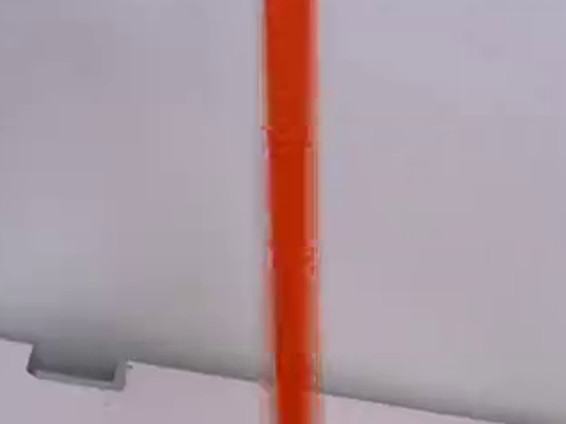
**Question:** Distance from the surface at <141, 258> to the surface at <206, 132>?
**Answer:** 10.6 centimetres

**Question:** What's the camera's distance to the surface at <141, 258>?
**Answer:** 50.0 centimetres

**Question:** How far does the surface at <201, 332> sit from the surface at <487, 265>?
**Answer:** 22.8 centimetres

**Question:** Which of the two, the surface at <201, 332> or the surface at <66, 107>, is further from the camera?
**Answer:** The surface at <201, 332>

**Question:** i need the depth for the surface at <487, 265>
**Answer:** 53.1 centimetres

